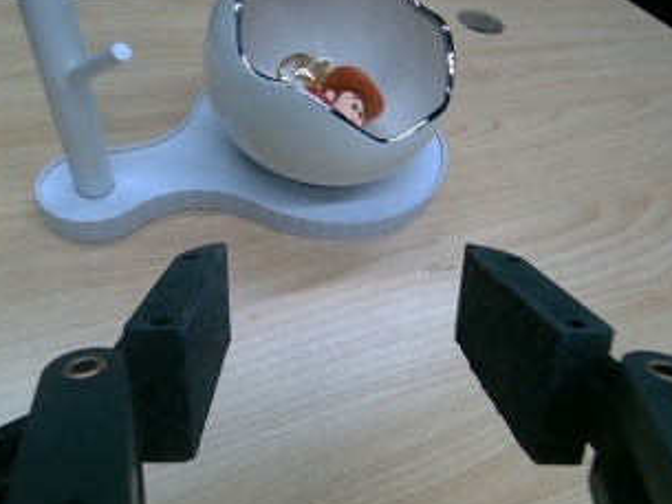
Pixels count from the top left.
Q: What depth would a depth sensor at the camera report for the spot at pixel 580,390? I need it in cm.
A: Somewhere near 8 centimeters.
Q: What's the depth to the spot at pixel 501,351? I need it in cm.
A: Roughly 9 centimeters.
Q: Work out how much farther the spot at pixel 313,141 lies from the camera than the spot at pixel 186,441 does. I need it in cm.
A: About 18 centimeters.
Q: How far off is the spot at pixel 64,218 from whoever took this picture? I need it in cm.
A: Roughly 26 centimeters.
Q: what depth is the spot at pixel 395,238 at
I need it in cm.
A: 33 centimeters from the camera.
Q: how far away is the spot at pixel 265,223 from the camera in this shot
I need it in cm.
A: I'd say 31 centimeters.
